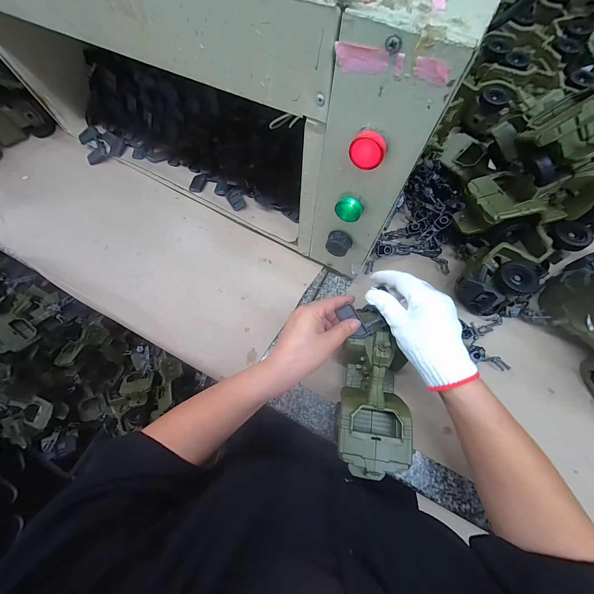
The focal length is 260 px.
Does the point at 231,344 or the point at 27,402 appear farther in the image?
the point at 27,402

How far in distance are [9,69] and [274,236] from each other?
0.53m

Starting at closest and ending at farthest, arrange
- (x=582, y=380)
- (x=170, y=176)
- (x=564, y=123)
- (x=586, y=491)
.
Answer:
(x=564, y=123)
(x=586, y=491)
(x=582, y=380)
(x=170, y=176)

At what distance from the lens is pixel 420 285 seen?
28.5cm

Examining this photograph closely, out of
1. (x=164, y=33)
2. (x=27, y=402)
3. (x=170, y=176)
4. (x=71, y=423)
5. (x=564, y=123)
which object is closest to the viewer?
(x=164, y=33)

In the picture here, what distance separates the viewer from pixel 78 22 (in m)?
0.27

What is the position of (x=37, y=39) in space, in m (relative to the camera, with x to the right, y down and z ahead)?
(-0.426, -0.423, 0.434)

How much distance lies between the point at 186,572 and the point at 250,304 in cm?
29.4

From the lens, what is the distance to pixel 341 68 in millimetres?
181

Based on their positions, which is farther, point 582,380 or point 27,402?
point 27,402

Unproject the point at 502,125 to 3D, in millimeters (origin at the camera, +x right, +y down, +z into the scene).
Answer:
(289, -242, 372)

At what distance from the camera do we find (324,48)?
17.7cm

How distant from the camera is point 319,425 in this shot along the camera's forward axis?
0.35 meters

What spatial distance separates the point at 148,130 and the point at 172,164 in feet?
0.32

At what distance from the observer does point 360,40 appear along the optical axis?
16.3 centimetres

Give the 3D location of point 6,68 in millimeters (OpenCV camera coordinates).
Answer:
(-495, -389, 450)

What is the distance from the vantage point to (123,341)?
2.649ft

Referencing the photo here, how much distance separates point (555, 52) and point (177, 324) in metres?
0.83

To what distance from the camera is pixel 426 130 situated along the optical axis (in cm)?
18.7

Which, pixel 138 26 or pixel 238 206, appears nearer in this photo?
pixel 138 26

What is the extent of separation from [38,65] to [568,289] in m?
0.89

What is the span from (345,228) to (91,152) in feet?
1.77

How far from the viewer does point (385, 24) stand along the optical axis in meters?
0.15
